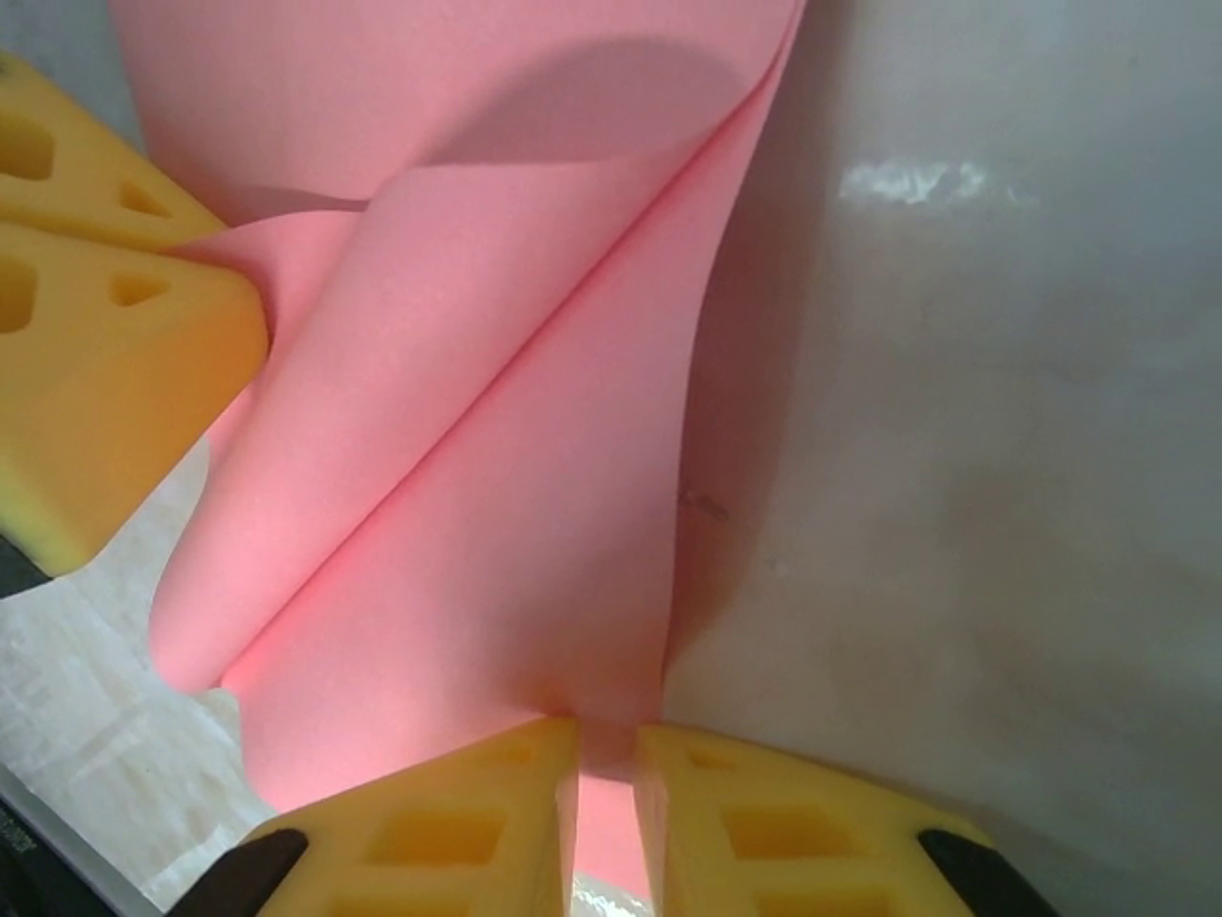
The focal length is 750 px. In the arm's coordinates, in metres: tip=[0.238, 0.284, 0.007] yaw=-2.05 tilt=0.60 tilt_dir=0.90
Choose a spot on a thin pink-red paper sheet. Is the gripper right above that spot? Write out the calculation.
Thin pink-red paper sheet: at (478, 191)
Spot straight below the gripper: (616, 750)
Offset right in the image: about -0.010 m
Offset up in the image: about 0.066 m
Image right, in the arm's axes = (cos(yaw), sin(yaw)) = (cos(-2.05), sin(-2.05)) = (-0.461, -0.887)
Image up, in the arm's axes = (-sin(yaw), cos(yaw)) = (0.887, -0.461)
Move = offset right * image right + offset up * image up = -0.010 * (-0.461, -0.887) + 0.066 * (0.887, -0.461) = (0.063, -0.022) m
Goal = tip + move = (0.238, 0.284) + (0.063, -0.022) = (0.301, 0.262) m
Length of the move = sqrt(0.063^2 + (-0.022)^2) = 0.067 m
Lined up (within 0.02 m)? 0.067 >= 0.02, so no
